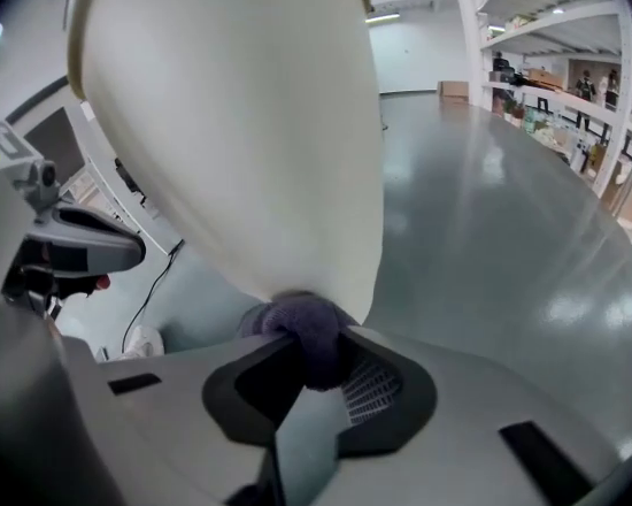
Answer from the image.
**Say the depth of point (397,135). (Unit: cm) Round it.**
81 cm.

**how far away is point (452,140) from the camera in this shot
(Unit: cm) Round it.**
61 cm.

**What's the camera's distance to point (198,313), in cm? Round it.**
37 cm.

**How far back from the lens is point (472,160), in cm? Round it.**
46 cm.

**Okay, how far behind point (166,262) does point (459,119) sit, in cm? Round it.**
29 cm.

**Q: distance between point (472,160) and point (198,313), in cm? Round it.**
102 cm.

